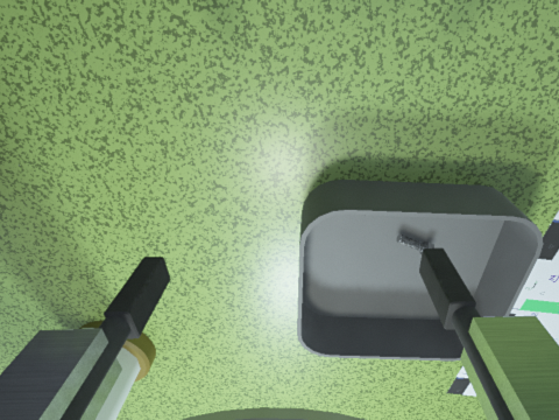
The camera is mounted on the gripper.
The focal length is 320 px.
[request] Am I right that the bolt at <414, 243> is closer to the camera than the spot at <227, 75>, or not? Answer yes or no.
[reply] no
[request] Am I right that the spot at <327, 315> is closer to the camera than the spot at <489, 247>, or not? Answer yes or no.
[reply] no
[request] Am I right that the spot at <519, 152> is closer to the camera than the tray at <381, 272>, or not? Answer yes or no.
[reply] yes
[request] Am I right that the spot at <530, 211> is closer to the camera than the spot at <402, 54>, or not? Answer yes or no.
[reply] no
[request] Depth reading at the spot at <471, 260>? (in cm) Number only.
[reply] 28.8
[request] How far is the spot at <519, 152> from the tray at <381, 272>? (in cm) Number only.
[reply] 15.5
